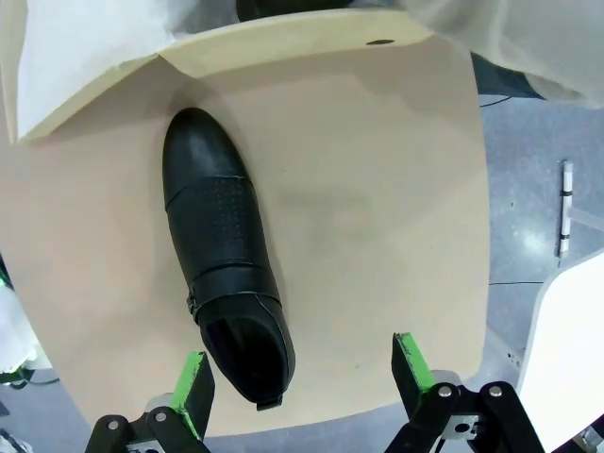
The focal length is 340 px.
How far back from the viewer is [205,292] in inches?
10.03

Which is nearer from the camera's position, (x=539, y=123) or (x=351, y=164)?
(x=351, y=164)

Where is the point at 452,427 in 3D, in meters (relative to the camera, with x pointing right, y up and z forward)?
(0.045, -0.058, 0.085)

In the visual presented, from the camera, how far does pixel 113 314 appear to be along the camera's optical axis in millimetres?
351

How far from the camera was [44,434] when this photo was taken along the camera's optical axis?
59.72 inches

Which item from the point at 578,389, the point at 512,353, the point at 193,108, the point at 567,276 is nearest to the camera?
the point at 193,108

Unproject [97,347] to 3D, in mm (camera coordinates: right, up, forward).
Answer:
(-256, -143, 362)

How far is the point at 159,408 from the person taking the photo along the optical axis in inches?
3.76

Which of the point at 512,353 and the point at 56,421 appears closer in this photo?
the point at 512,353

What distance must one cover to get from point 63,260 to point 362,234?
338 millimetres

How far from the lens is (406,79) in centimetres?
30.6

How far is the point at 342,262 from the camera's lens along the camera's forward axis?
1.158ft

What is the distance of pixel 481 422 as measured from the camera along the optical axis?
0.270 ft

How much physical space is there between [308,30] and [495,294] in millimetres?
1579

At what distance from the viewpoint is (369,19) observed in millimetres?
192

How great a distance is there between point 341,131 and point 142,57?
194mm

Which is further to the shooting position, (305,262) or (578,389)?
(578,389)

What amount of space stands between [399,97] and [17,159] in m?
0.426

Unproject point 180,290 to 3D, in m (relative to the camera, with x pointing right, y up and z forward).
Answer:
(-0.129, -0.060, 0.348)

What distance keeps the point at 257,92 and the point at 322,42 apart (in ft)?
0.271

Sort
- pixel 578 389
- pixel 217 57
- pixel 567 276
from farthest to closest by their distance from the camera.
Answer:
pixel 578 389
pixel 567 276
pixel 217 57

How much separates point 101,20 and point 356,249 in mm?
313

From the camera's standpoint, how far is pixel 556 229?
1.355 metres
